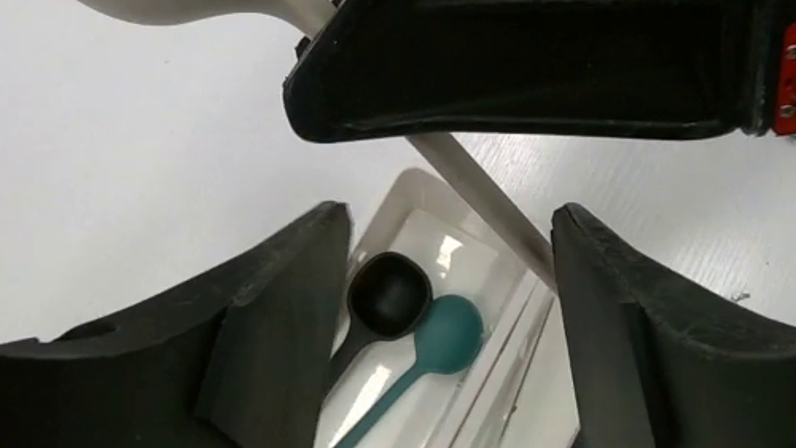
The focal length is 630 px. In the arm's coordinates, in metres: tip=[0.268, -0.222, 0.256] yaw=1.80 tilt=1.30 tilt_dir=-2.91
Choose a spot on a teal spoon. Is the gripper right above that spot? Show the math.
Teal spoon: at (451, 332)
Where the gripper would land: (461, 328)
Gap right in the picture: about -0.006 m
Gap up in the picture: about -0.002 m
Picture right, in the arm's axes = (cos(yaw), sin(yaw)) = (cos(1.80), sin(1.80)) = (-0.227, 0.974)
Picture up, in the arm's axes = (-sin(yaw), cos(yaw)) = (-0.974, -0.227)
Move = gap right * picture right + gap up * picture up = -0.006 * (-0.227, 0.974) + (-0.002) * (-0.974, -0.227) = (0.003, -0.005) m
New position = tip + move = (0.268, -0.222) + (0.003, -0.005) = (0.271, -0.227) m
Distance to move = sqrt(0.003^2 + (-0.005)^2) = 0.006 m
Lined up (within 0.02 m)? 0.006 < 0.02, so yes
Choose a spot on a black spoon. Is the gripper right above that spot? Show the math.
Black spoon: at (390, 294)
Where the gripper would land: (461, 328)
Gap right in the picture: about -0.040 m
Gap up in the picture: about 0.019 m
Picture right, in the arm's axes = (cos(yaw), sin(yaw)) = (cos(1.80), sin(1.80)) = (-0.227, 0.974)
Picture up, in the arm's axes = (-sin(yaw), cos(yaw)) = (-0.974, -0.227)
Move = gap right * picture right + gap up * picture up = -0.040 * (-0.227, 0.974) + 0.019 * (-0.974, -0.227) = (-0.009, -0.043) m
New position = tip + move = (0.268, -0.222) + (-0.009, -0.043) = (0.259, -0.265) m
Distance to move = sqrt((-0.009)^2 + (-0.043)^2) = 0.044 m
Lined up (within 0.02 m)? 0.044 >= 0.02, so no
